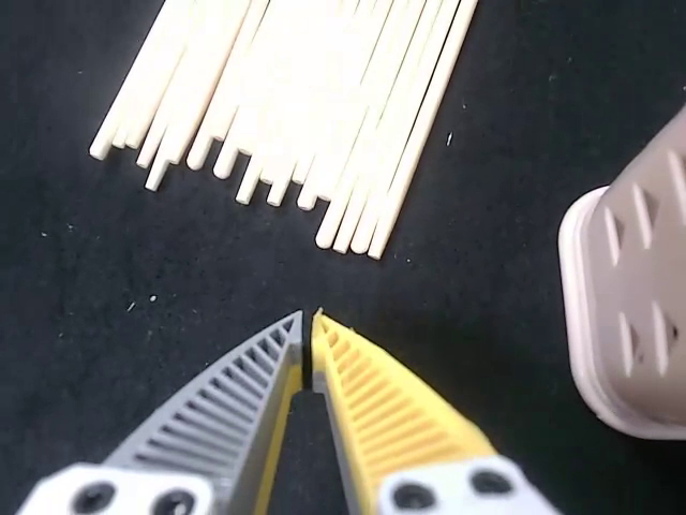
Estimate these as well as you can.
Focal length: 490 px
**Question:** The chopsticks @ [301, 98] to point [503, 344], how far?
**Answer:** 11 cm

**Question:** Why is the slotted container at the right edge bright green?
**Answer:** It isn't green; the container is a pale pinkish beige.

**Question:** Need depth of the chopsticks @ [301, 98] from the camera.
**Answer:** 17 cm

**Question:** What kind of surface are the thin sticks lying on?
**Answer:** A black surface

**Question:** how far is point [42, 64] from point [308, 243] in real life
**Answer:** 13 cm

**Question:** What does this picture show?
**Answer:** A gripper with one grey and one yellow ribbed finger points toward a bunch of pale thin sticks on a dark surface, with part of a pale pinkish container at the right.

